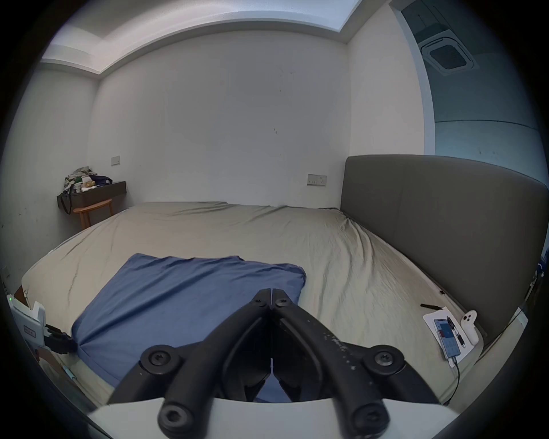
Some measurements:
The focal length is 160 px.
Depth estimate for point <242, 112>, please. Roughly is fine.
Roughly 1.15 metres.

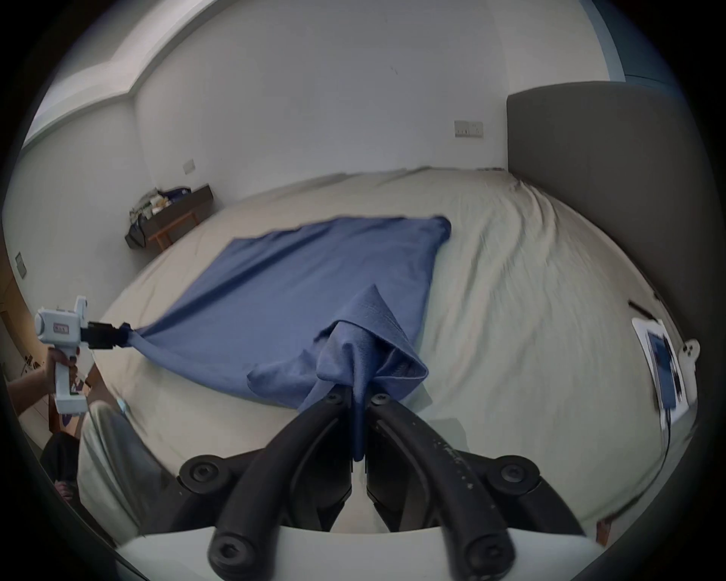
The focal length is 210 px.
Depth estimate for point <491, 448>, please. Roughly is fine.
Roughly 0.14 metres.

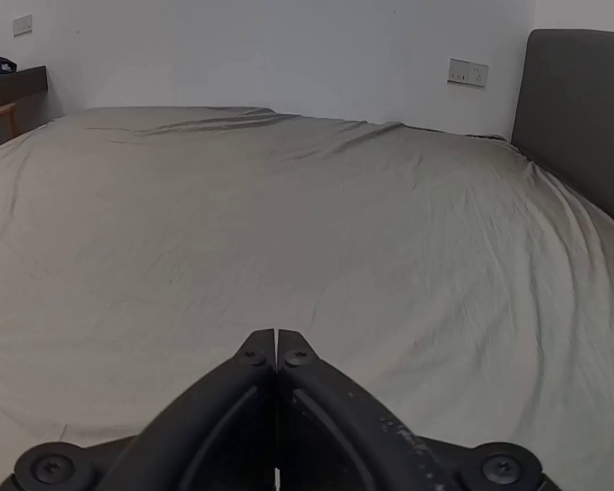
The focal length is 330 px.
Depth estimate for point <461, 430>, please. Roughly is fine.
Roughly 0.26 metres.

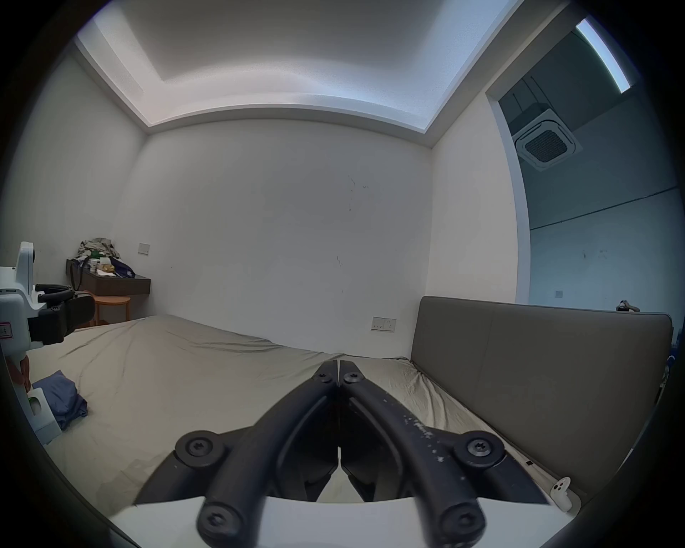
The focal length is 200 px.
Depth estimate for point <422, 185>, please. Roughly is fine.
Roughly 1.49 metres.

